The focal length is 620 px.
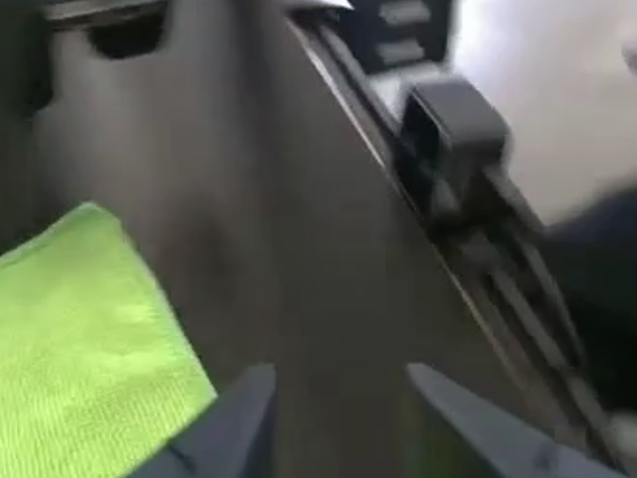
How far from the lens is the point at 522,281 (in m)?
0.235

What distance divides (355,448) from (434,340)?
5.2cm

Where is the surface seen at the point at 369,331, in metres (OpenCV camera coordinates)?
(0.018, 0.034, 0.230)

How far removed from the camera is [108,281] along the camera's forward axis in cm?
25.4

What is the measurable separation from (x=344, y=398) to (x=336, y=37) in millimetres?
267

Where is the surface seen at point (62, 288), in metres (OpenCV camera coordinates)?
(-0.107, 0.021, 0.251)

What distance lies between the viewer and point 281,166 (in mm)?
307

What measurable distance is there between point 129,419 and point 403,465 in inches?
3.66

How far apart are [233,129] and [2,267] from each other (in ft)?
0.443

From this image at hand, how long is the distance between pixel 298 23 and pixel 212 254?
0.217 meters

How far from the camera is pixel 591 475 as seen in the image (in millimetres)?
66

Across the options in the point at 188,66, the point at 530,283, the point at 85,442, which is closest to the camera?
the point at 85,442

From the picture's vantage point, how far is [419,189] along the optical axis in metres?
0.268

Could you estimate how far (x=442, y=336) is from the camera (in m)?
0.228

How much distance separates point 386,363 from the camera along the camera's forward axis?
0.220m

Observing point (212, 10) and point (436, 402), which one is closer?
point (436, 402)

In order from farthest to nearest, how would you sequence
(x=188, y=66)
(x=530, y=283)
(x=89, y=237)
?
(x=188, y=66) → (x=89, y=237) → (x=530, y=283)

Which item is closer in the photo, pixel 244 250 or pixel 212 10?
pixel 244 250

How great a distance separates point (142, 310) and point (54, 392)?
0.046m

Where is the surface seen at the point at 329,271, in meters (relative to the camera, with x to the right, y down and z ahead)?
(0.004, 0.014, 0.253)

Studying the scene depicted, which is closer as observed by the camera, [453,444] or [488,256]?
[453,444]

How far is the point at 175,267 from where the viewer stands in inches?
10.16

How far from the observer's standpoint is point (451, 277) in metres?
0.249
